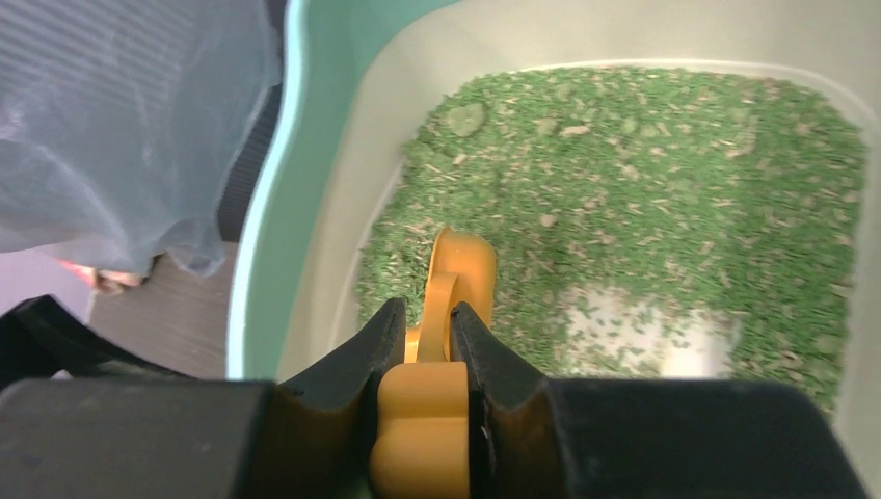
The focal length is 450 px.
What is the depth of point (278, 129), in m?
0.247
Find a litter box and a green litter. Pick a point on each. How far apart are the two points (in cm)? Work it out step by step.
Litter box: pixel (380, 54), depth ≈ 30.8 cm
Green litter: pixel (656, 186), depth ≈ 27.8 cm
Offset in the image plane ≈ 19.9 cm
Depth offset = 30.8 − 27.8 = 3.0 cm
Total distance = √(offset in the image plane² + depth offset²) = √(19.9² + 3.0²) = 20.1 cm
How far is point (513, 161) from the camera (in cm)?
32.7
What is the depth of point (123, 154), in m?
0.220
